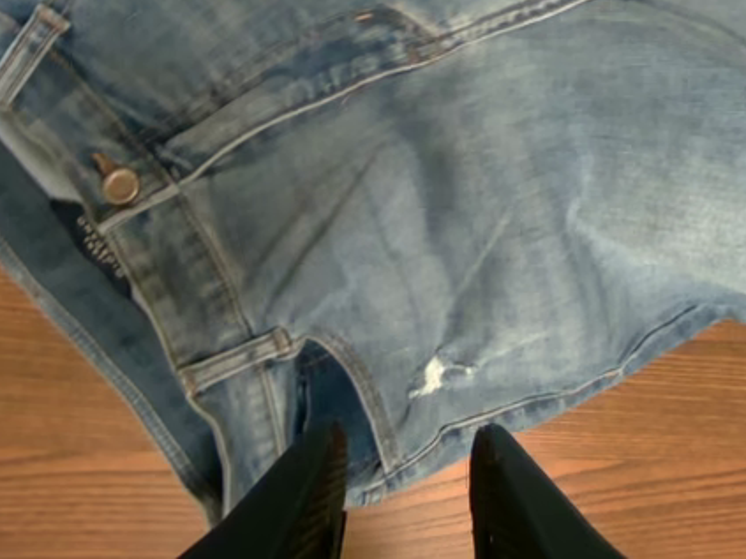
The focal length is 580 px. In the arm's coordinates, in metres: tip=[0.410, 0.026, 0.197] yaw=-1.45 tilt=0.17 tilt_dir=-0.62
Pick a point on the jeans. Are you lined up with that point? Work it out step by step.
Jeans: pixel (378, 171)
Spot straight below the gripper: (364, 179)
Gap right in the image ≈ 0.007 m
Gap up in the image ≈ 0.003 m
Image right, in the arm's axes = (cos(yaw), sin(yaw)) = (cos(-1.45), sin(-1.45)) = (0.121, -0.993)
Image up, in the arm's axes = (-sin(yaw), cos(yaw)) = (0.993, 0.121)
Move = gap right × image right + gap up × image up = 0.007 × (0.121, -0.993) + 0.003 × (0.993, 0.121) = (0.004, -0.007) m
Goal = tip + move = (0.410, 0.026) + (0.004, -0.007) = (0.414, 0.019) m
Distance to move = √(0.004² + (-0.007)²) = 0.008 m
Lined up (within 0.02 m)? 0.008 < 0.02, so yes
